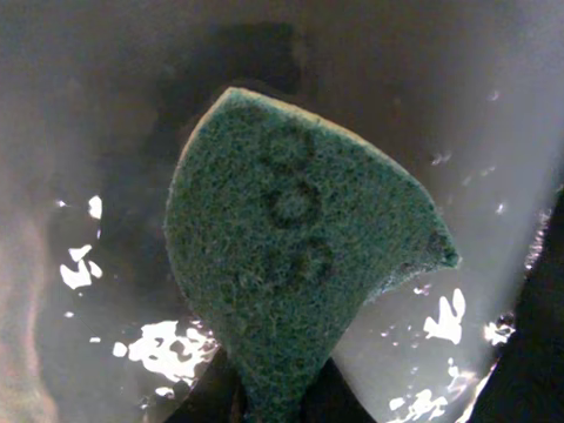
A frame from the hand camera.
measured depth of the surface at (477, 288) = 10 centimeters
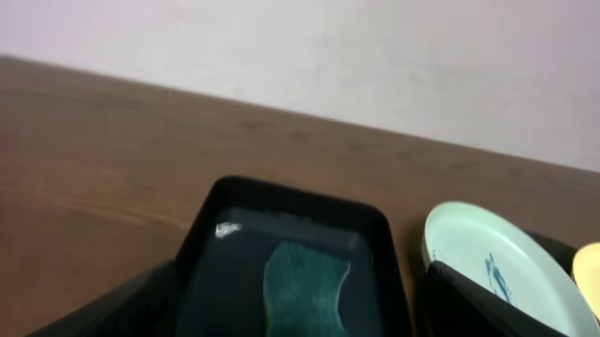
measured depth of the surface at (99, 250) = 27 centimeters
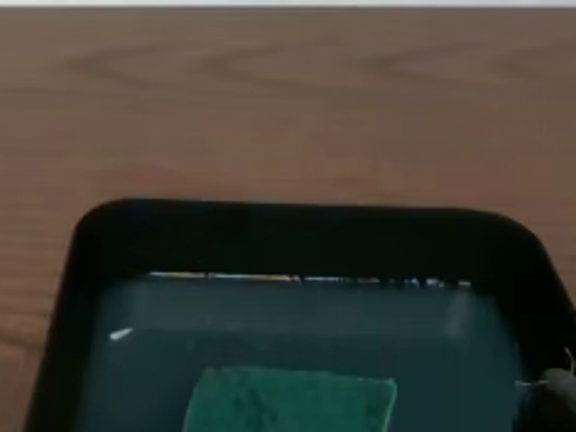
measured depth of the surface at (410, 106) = 49 centimeters
